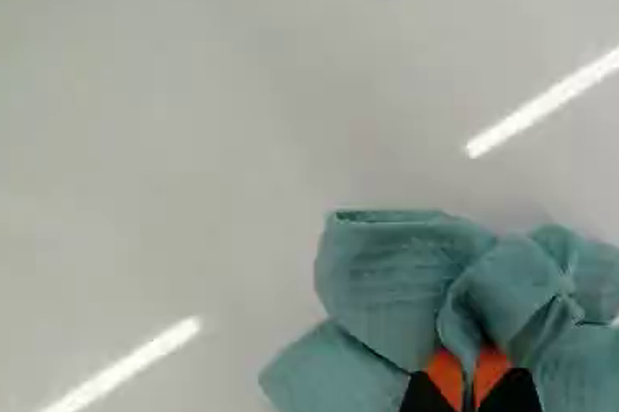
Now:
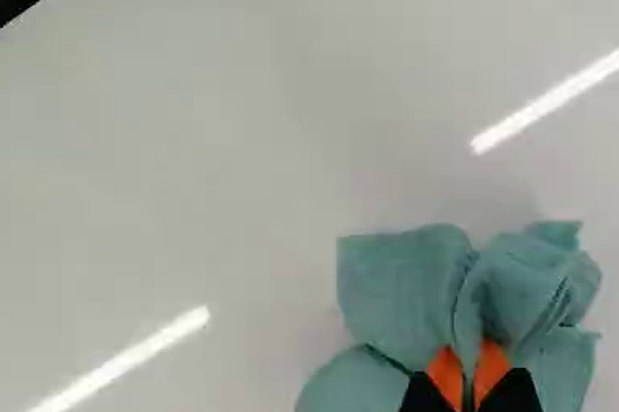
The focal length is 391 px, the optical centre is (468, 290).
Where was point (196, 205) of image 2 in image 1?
[132, 227]
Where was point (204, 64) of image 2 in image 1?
[146, 56]
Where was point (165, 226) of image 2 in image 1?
[95, 253]
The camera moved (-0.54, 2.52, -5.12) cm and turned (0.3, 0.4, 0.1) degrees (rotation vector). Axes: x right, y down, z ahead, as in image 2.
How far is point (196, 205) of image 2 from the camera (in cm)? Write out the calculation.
In image 1: (132, 227)
Lens distortion: small
Corrected for the turn = (132, 227) rotated by (-0.3, -0.4, -0.1) degrees = (127, 229)
Parallax in x = 127 - 196 = -69 px
Pixels from centre = 127 - 468 = -341 px
Depth = (focal length × move right - pixels from centre × move ahead) / parallax = (391 × (-0.54) - (-341) × (-5.12)) / (-69) = (-211.14 - 1745.92) / (-69) = -1957.06 / (-69) = 28.4 cm
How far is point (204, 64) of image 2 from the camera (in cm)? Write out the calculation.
In image 1: (146, 56)
Lens distortion: too large to triangulate
Estimated depth ≈ 29.1 cm
